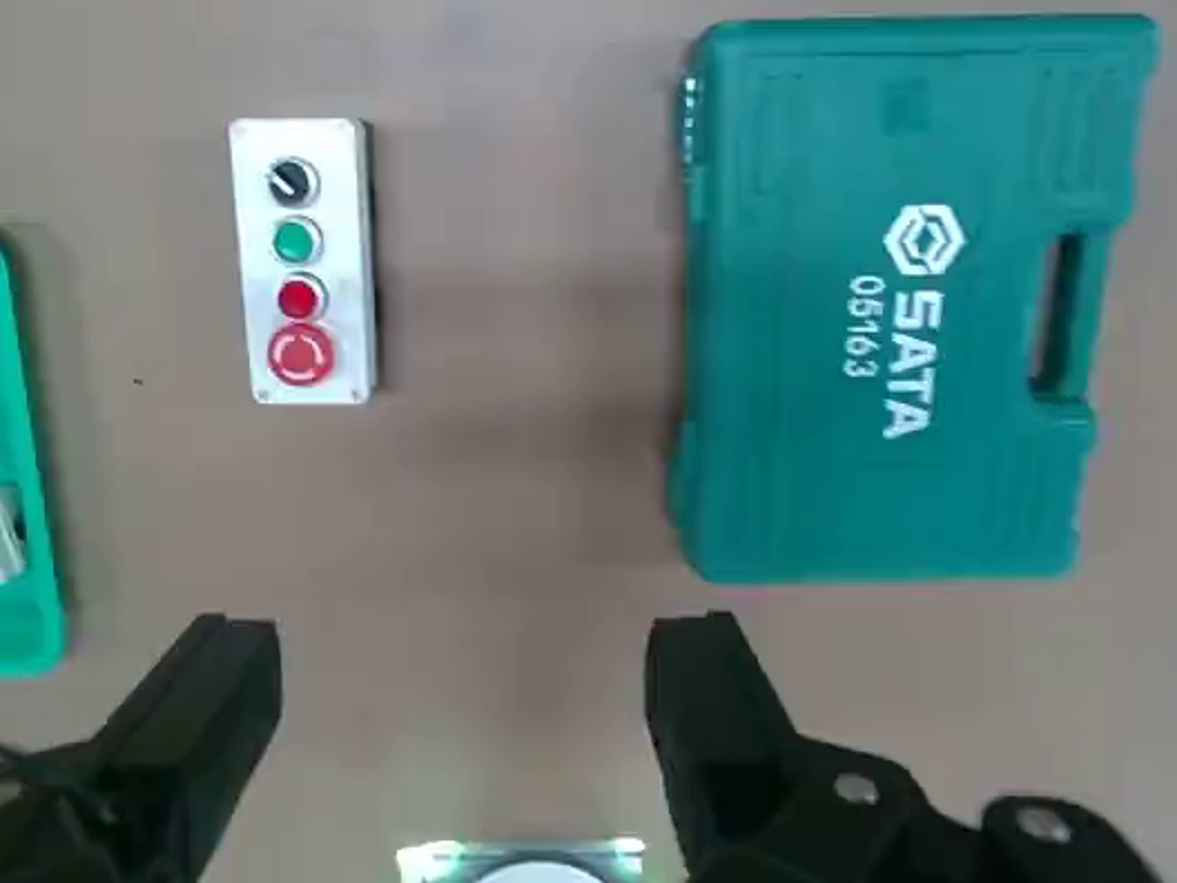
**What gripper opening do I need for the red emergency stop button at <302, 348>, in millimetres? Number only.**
38

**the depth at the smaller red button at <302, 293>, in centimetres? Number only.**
50.3

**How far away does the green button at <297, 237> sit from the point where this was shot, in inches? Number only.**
19.5

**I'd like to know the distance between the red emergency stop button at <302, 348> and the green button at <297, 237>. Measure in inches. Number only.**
2.6

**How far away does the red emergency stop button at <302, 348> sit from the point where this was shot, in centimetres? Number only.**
50.7

